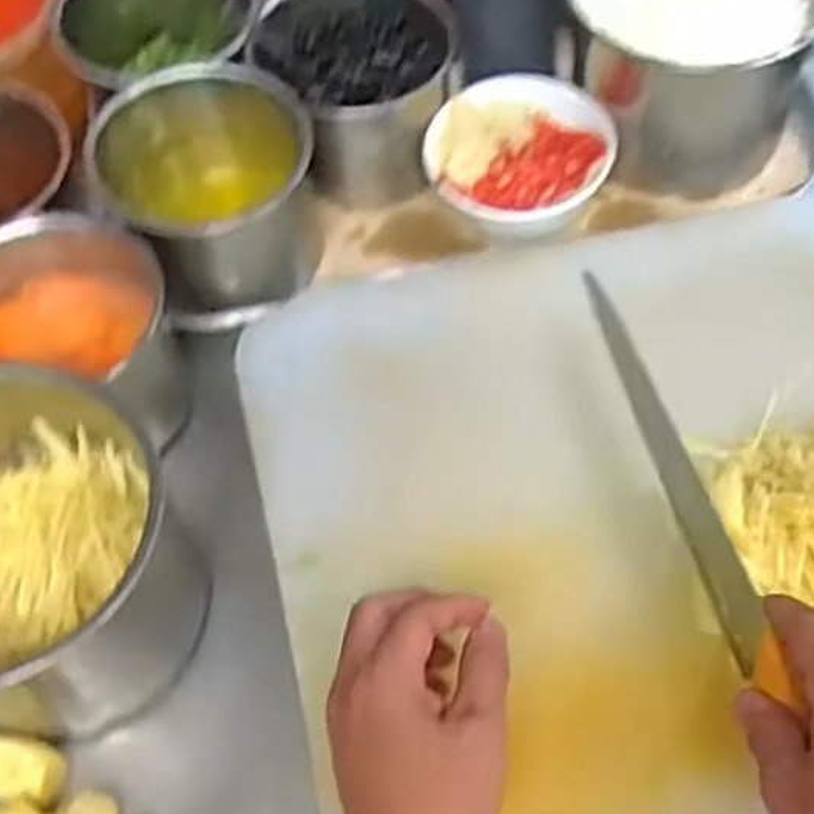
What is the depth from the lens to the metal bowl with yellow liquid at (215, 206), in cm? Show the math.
Edges: (202, 64), (202, 318)
Physical size across the line of sight ≈ 14.5 cm
Apparent size = 318 − 64 = 254 px
Focal length ≈ 1050 px
Distance from the camera = focal length × physical size ÷ apparent size = 1050 × 14.5 ÷ 254 = 59.9 cm
